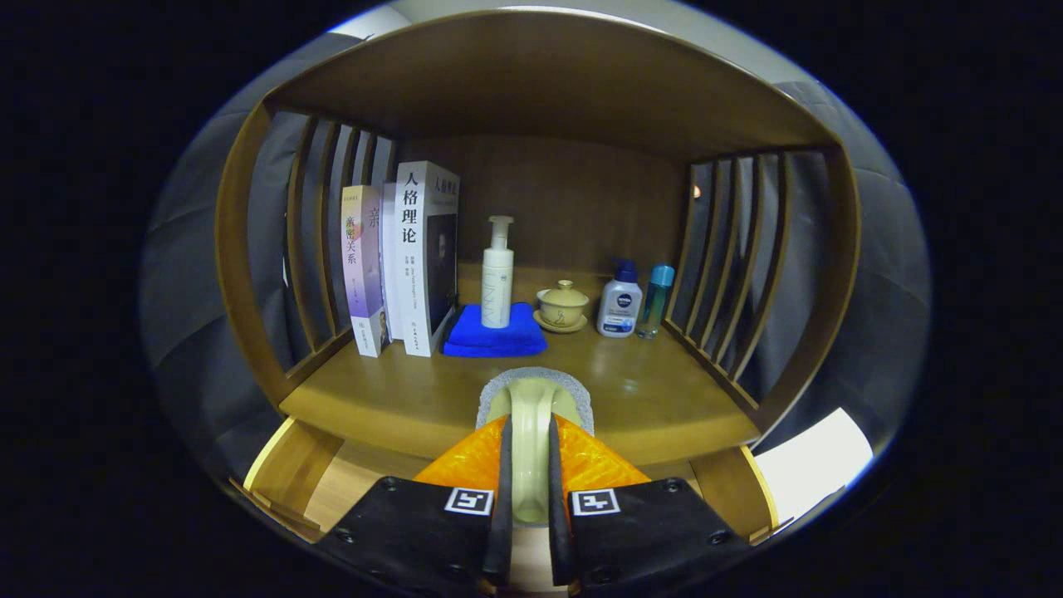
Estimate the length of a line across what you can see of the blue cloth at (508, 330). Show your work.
Actual size ≈ 12.0 cm
Opposite edges: (451, 332), (540, 329)
Size in the image = sqrt((540 - 451)^2 + (332 - 329)^2) = 89 px
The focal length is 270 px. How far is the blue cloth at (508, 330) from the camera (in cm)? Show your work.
Distance from the camera = focal length * actual size / size in the image = 270 * 12.0 / 89 = 36.4 cm
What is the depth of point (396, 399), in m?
0.24
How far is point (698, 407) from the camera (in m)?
0.25
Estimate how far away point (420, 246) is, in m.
0.27
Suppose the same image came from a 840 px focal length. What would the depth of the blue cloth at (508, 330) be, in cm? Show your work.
Distance from the camera = focal length * actual size / size in the image = 840 * 12.0 / 89 = 113.3 cm
